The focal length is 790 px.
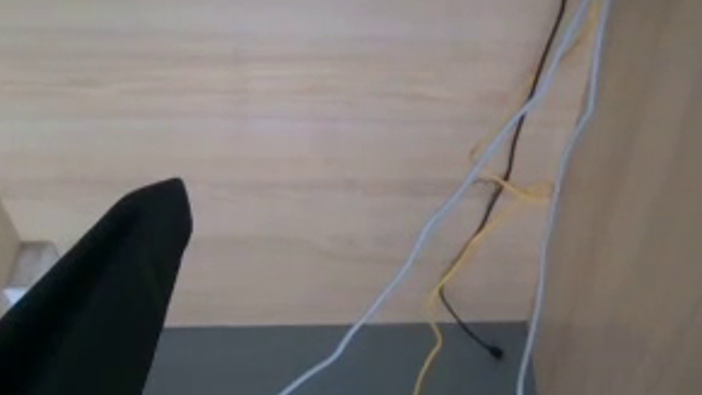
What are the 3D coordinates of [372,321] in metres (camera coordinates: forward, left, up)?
(1.311, -0.042, -0.203)

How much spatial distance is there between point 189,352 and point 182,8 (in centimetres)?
59.7

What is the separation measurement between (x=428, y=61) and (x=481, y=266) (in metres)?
0.38

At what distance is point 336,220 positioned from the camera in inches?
45.31

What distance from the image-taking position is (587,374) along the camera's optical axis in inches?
37.32

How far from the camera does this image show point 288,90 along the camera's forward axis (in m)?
0.99

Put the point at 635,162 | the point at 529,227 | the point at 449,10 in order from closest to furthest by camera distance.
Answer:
the point at 635,162, the point at 449,10, the point at 529,227

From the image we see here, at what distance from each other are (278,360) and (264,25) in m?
0.57

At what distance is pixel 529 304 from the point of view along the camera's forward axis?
4.138 feet

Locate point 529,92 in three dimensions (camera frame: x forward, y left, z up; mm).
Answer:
(973, -221, 127)

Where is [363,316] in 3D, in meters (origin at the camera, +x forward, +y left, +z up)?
(1.304, -0.026, -0.194)

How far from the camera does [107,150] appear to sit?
3.530 ft

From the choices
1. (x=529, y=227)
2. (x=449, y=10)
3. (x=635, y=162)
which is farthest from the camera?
(x=529, y=227)

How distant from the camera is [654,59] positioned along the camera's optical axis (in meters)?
0.73

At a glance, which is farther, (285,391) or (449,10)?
(285,391)

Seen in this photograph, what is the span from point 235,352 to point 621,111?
743 millimetres

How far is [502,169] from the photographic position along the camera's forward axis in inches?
41.79

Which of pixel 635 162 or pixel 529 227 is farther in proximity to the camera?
pixel 529 227

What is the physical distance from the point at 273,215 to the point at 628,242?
0.52 meters

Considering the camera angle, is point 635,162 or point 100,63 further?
point 100,63

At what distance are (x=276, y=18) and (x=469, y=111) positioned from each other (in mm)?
258

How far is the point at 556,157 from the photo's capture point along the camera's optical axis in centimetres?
104.2

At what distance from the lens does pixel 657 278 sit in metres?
0.72
